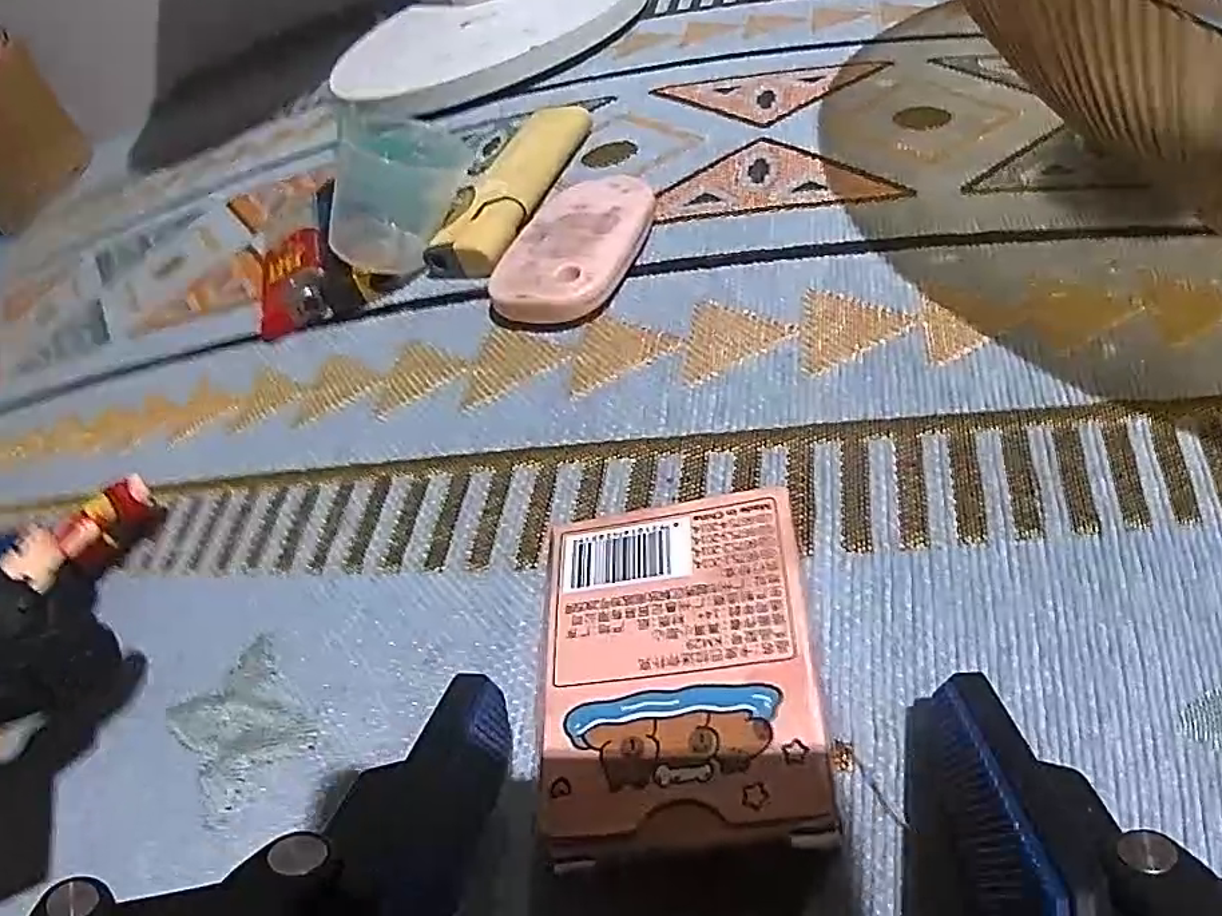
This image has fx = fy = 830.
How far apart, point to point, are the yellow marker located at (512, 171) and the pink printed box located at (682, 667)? 178 millimetres
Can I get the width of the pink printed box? 39 millimetres
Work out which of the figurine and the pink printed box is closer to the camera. the pink printed box
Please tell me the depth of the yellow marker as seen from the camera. 234 millimetres
